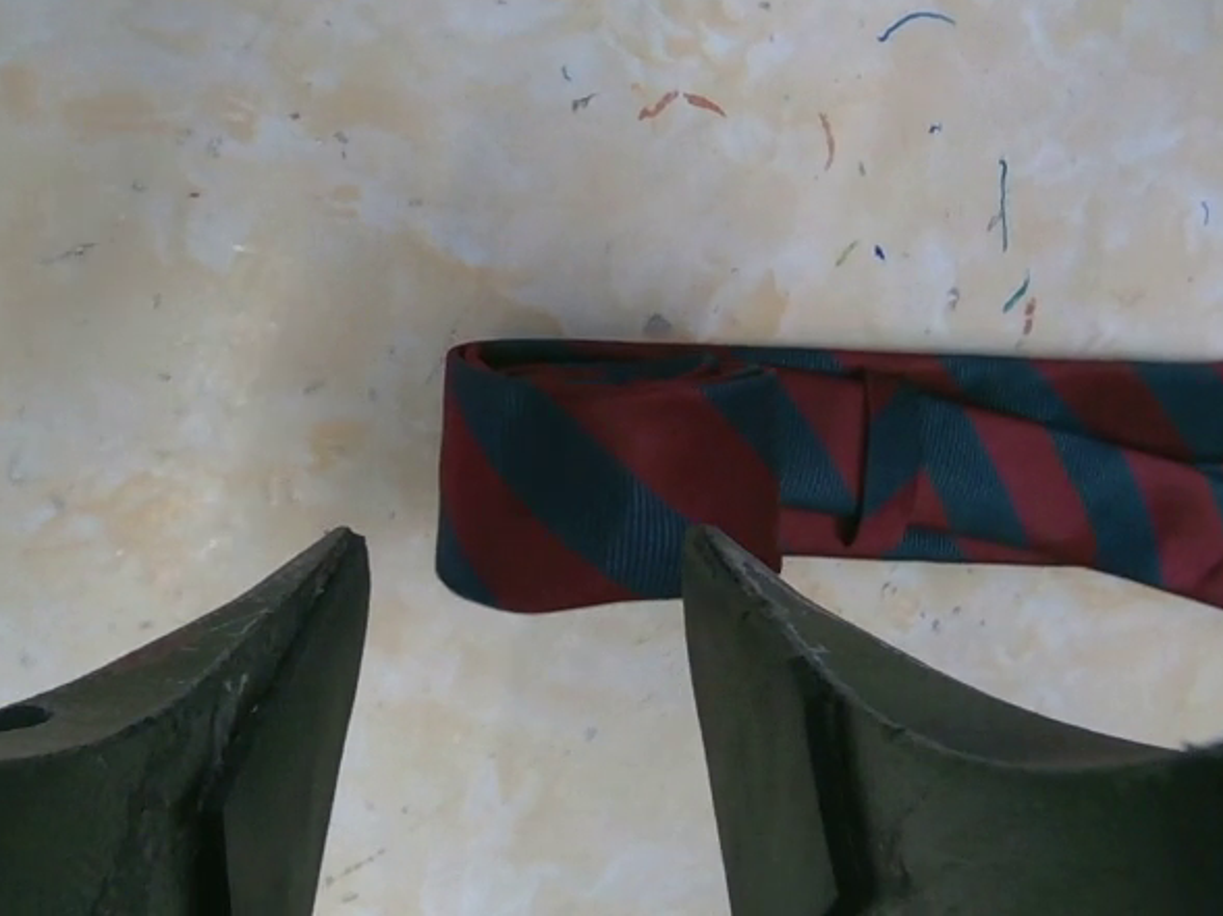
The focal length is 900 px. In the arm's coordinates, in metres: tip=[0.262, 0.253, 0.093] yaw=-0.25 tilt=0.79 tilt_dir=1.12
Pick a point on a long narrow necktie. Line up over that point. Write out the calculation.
Long narrow necktie: pixel (1217, 480)
Going straight down, the gripper lands at: (495, 508)
Offset right in the picture ≈ 0.217 m
Offset up in the picture ≈ -0.006 m (as if seen from straight overhead; perspective puts the point's pixel above the landing spot)
Picture right, in the arm's axes = (cos(yaw), sin(yaw)) = (cos(-0.25), sin(-0.25)) = (0.969, -0.247)
Picture up, in the arm's axes = (-sin(yaw), cos(yaw)) = (0.247, 0.969)
Move = offset right * picture right + offset up * picture up = 0.217 * (0.969, -0.247) + (-0.006) * (0.247, 0.969) = (0.209, -0.059) m
Target = tip + move = (0.262, 0.253) + (0.209, -0.059) = (0.471, 0.194) m
Length of the move = sqrt(0.209^2 + (-0.059)^2) = 0.217 m
Lined up already (within 0.02 m)? 0.217 >= 0.02, so no
